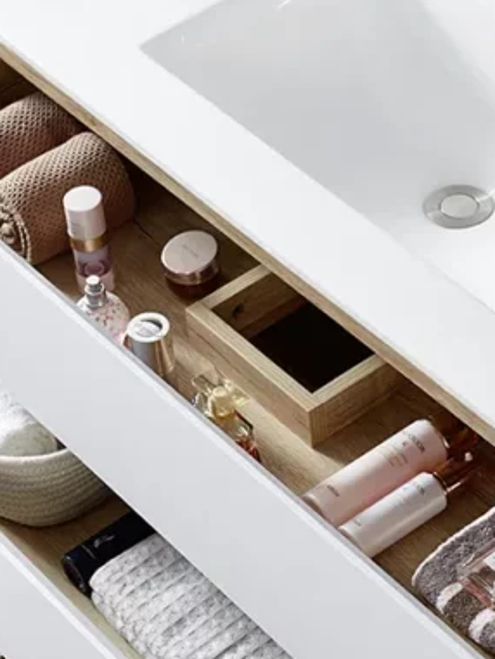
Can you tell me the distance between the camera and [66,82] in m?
1.67

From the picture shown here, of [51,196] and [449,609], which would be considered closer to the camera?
[449,609]

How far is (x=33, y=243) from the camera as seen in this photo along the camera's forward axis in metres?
1.75

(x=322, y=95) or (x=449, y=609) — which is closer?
(x=449, y=609)

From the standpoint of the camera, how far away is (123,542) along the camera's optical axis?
1.79m

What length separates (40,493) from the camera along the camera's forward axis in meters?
1.79

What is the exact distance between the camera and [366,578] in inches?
53.0

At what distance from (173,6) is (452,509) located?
0.52m

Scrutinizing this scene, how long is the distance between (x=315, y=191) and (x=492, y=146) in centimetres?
23

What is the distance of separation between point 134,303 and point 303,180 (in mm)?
245

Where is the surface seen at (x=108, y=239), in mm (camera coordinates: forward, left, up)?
(1800, 128, 82)

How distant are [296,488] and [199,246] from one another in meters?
0.28

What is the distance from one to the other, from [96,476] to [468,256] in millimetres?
430

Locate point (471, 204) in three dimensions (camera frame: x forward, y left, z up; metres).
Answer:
(1.68, -0.19, 0.11)

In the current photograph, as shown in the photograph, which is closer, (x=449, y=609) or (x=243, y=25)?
(x=449, y=609)

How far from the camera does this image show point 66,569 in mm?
1774

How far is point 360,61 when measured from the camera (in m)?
1.76

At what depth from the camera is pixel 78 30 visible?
1726mm

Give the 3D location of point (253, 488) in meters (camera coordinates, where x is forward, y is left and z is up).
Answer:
(1.43, 0.00, -0.12)

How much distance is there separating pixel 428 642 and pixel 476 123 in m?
0.58

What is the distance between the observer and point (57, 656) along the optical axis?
5.76 ft
